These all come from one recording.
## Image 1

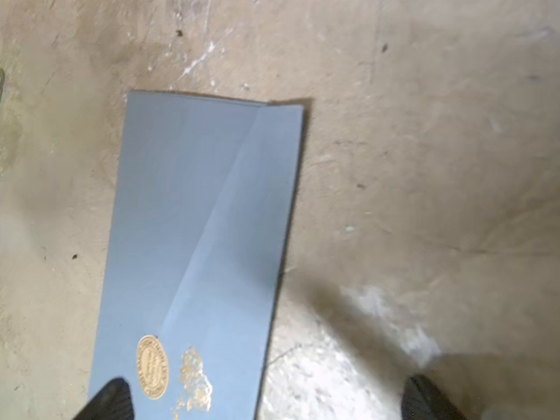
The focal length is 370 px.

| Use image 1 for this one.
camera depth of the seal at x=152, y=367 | 168 mm |
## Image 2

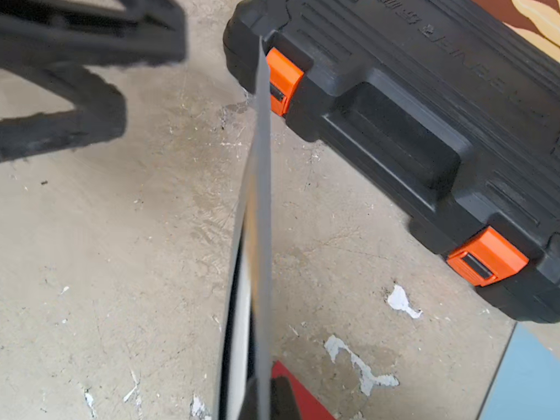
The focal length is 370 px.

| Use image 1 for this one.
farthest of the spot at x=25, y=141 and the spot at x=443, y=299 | the spot at x=25, y=141 |
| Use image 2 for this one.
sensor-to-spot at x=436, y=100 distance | 330 mm |
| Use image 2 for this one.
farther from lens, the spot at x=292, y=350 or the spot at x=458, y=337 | the spot at x=458, y=337 |
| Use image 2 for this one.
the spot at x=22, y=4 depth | 59 mm |
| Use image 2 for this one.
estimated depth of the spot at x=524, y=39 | 426 mm |
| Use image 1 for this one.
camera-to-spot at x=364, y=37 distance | 109 mm |
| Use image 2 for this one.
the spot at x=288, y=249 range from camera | 313 mm |
